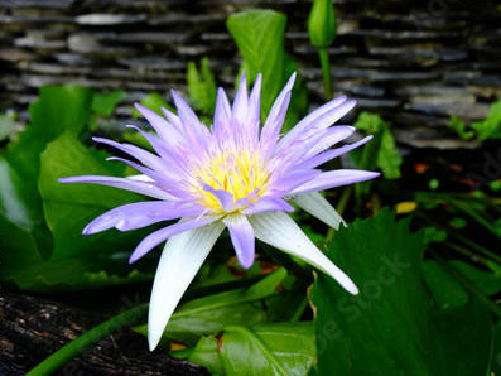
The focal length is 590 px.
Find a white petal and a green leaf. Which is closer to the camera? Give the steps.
White petal: pixel (177, 274), depth ≈ 20.7 cm
Green leaf: pixel (377, 305), depth ≈ 23.2 cm
Comparison: 20.7 < 23.2
Answer: white petal
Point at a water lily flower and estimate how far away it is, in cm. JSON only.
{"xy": [229, 188], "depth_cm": 23.1}
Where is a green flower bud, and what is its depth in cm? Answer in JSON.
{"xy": [322, 17], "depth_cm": 34.1}
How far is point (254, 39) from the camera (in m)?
0.359
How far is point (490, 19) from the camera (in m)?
0.455
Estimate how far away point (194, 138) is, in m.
0.238
